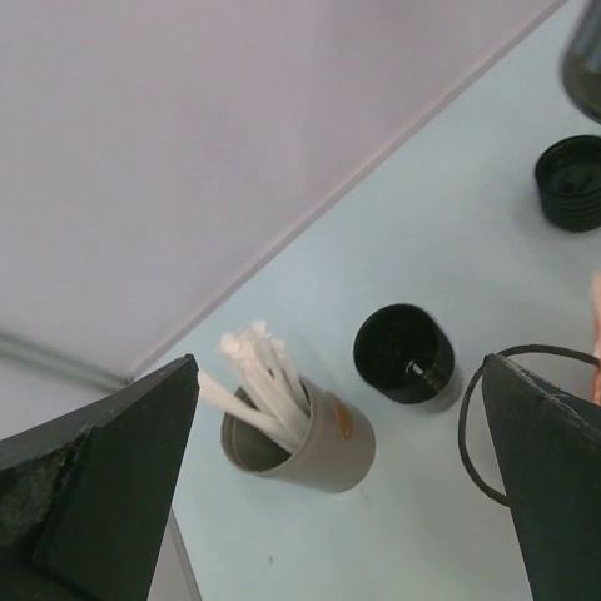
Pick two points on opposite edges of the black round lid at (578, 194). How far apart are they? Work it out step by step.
True size ~ 10.5 cm
Edges: (578, 137), (578, 231)
Apparent size = 231 - 137 = 94 px
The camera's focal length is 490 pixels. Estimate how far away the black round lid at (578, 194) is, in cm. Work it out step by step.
Distance = focal length * true size / apparent size = 490 * 10.5 / 94 = 54.7 cm
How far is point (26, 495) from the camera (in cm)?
6.8
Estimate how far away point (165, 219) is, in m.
0.679
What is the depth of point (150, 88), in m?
0.559
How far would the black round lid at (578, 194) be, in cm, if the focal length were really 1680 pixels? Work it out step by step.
Distance = focal length * true size / apparent size = 1680 * 10.5 / 94 = 187.7 cm
